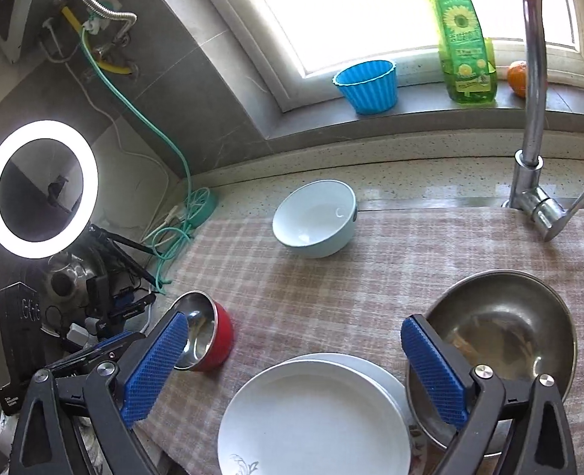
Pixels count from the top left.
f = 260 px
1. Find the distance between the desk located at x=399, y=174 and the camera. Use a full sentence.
In this image, the depth of the desk located at x=399, y=174 is roughly 16.2 inches.
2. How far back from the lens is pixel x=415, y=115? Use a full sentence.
From the lens, pixel x=415, y=115 is about 14.0 inches away.
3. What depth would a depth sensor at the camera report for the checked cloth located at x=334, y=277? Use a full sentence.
From the lens, the checked cloth located at x=334, y=277 is about 12.6 inches away.
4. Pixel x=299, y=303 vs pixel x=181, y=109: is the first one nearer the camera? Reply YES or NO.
YES
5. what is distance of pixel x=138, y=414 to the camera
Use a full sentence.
Measured from the camera, pixel x=138, y=414 is 2.4 inches away.
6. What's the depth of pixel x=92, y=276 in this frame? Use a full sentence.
The image puts pixel x=92, y=276 at a depth of 24.0 inches.
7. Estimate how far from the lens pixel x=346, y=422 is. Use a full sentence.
The depth of pixel x=346, y=422 is 7.8 inches.
